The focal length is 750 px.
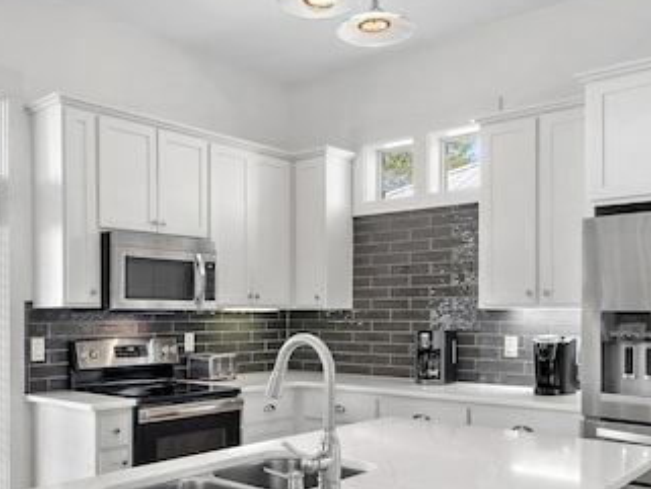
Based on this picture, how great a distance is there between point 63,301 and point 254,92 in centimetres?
239

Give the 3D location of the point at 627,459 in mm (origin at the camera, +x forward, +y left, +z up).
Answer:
(2334, -907, -654)

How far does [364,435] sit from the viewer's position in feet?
8.84

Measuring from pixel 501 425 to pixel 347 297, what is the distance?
170 centimetres

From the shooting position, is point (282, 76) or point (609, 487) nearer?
point (609, 487)

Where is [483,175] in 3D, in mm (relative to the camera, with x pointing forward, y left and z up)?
(4374, -871, 376)

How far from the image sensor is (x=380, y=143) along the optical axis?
5.27 meters

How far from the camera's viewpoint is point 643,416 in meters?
3.25

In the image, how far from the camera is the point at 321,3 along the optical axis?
2.27m

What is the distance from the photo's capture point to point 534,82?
15.1 feet

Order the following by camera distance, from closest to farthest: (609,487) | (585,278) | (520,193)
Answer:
(609,487), (585,278), (520,193)

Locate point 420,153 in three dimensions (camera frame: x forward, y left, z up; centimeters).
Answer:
(505, -60, 58)

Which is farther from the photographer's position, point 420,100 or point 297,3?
point 420,100

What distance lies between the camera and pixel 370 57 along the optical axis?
207 inches

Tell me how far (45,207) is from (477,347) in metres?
2.66

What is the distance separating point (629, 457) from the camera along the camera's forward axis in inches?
93.1

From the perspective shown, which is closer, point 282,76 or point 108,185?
point 108,185

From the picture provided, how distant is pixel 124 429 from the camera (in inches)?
142

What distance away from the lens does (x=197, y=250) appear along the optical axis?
445 cm

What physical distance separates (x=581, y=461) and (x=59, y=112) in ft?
9.68

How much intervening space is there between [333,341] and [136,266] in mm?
1825

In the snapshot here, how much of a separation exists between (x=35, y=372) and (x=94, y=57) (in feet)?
6.12

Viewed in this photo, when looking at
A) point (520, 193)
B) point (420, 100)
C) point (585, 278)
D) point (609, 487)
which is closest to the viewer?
point (609, 487)
